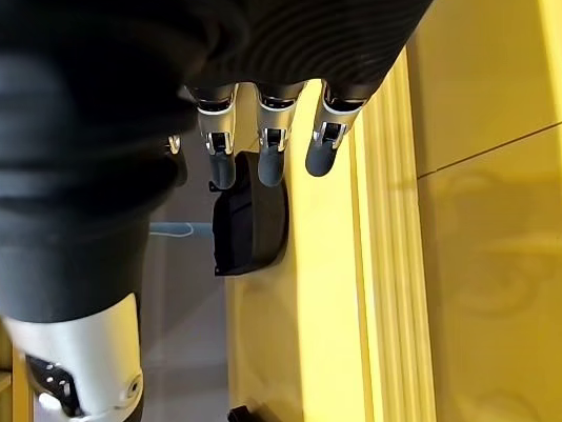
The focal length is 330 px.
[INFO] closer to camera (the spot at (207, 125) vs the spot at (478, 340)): the spot at (207, 125)
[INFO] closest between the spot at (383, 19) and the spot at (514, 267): the spot at (383, 19)
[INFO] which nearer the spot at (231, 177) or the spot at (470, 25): the spot at (231, 177)
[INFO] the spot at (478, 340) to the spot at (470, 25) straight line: 460 mm
